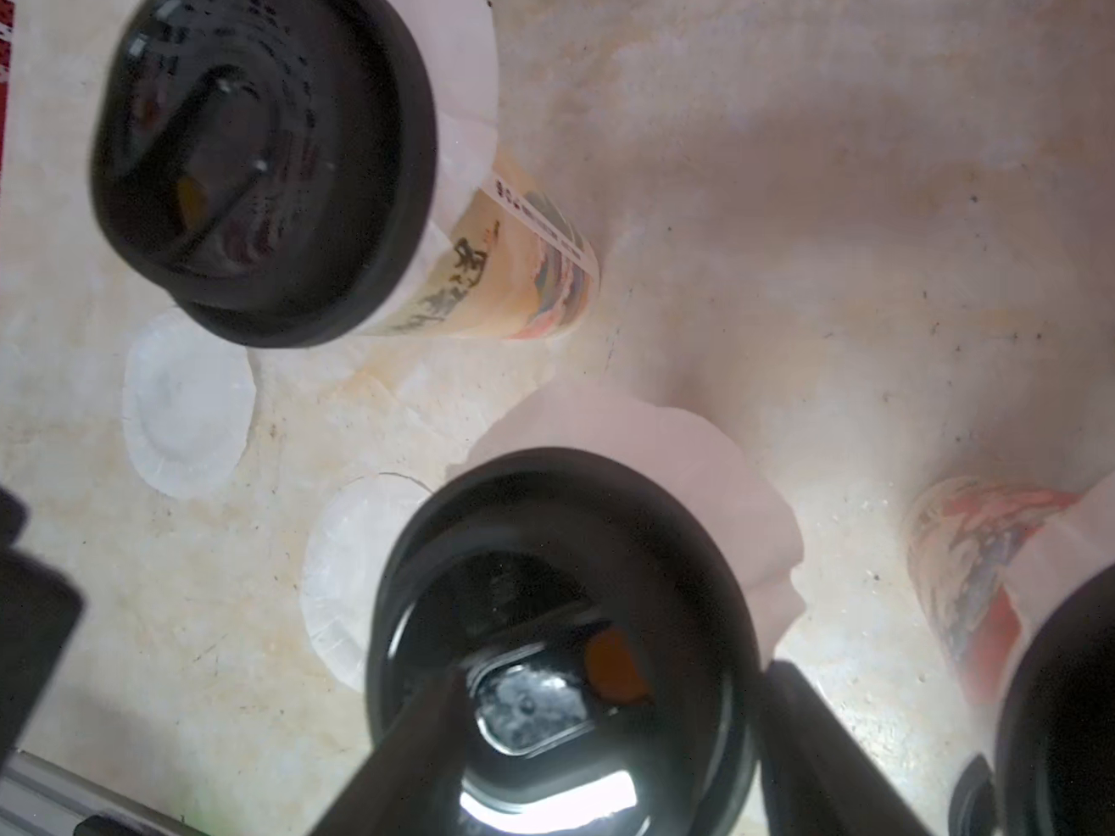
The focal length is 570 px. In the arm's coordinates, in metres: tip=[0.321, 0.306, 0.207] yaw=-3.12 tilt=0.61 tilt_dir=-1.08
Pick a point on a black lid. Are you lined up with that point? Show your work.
Black lid: pixel (565, 684)
Where the gripper would land if it went straight down: (629, 687)
Gap right in the picture: about -0.013 m
Gap up in the picture: about -0.001 m
Picture right, in the arm's axes = (cos(yaw), sin(yaw)) = (cos(-3.12), sin(-3.12)) = (-1.000, -0.022)
Picture up, in the arm's axes = (-sin(yaw), cos(yaw)) = (0.022, -1.000)
Move = gap right * picture right + gap up * picture up = -0.013 * (-1.000, -0.022) + (-0.001) * (0.022, -1.000) = (0.013, 0.001) m
New position = tip + move = (0.321, 0.306) + (0.013, 0.001) = (0.334, 0.307) m
Length of the move = sqrt(0.013^2 + 0.001^2) = 0.013 m
Lined up (within 0.02 m)? 0.013 < 0.02, so yes
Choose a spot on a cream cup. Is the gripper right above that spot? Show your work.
Cream cup: pixel (520, 260)
Where the gripper would land if it went straight down: (629, 687)
Gap right in the picture: about -0.060 m
Gap up in the picture: about 0.100 m
Picture right, in the arm's axes = (cos(yaw), sin(yaw)) = (cos(-3.12), sin(-3.12)) = (-1.000, -0.022)
Picture up, in the arm's axes = (-sin(yaw), cos(yaw)) = (0.022, -1.000)
Move = gap right * picture right + gap up * picture up = -0.060 * (-1.000, -0.022) + 0.100 * (0.022, -1.000) = (0.062, -0.099) m
New position = tip + move = (0.321, 0.306) + (0.062, -0.099) = (0.383, 0.207) m
Length of the move = sqrt(0.062^2 + (-0.099)^2) = 0.117 m
Lined up (within 0.02 m)? 0.117 >= 0.02, so no
